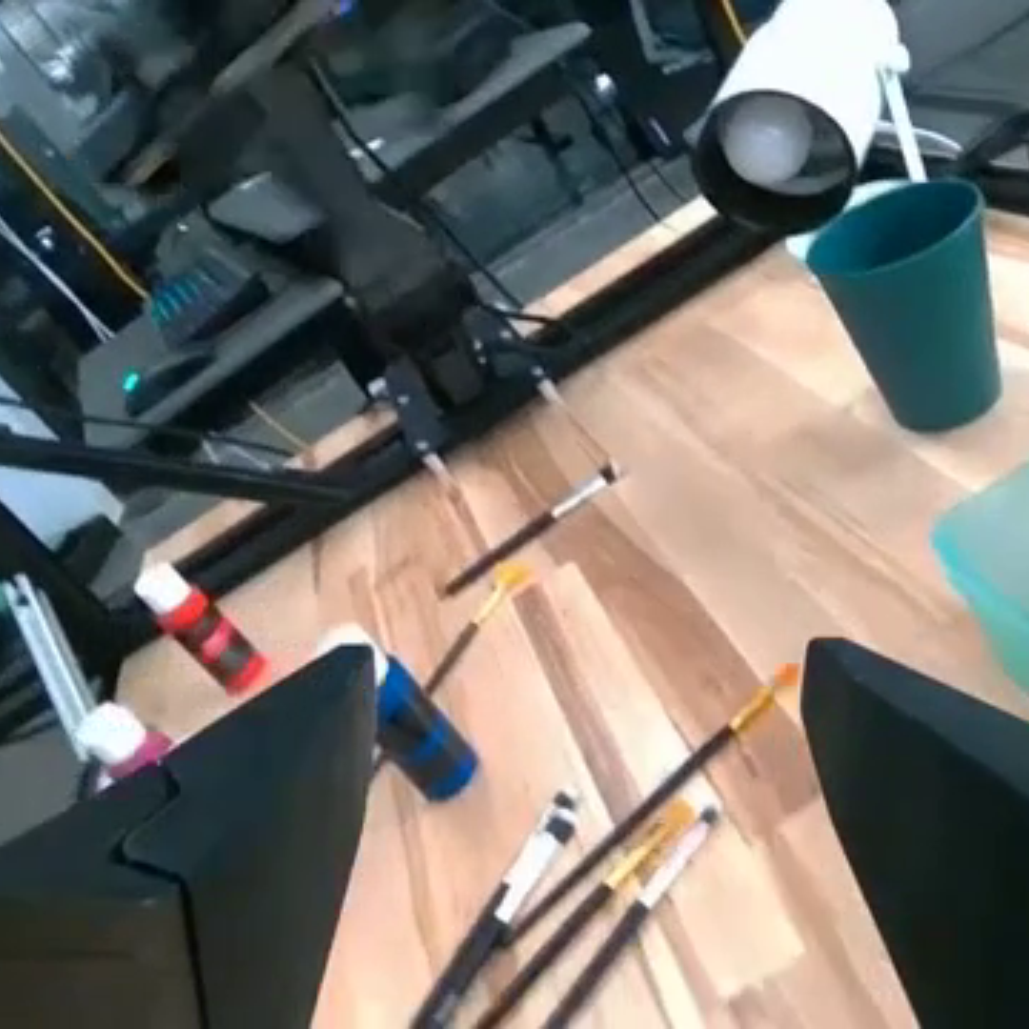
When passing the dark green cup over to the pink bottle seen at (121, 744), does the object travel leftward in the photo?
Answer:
Yes.
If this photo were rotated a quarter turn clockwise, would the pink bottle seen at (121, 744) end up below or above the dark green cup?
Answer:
Above.
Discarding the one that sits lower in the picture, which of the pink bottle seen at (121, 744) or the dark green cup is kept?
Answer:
The dark green cup.
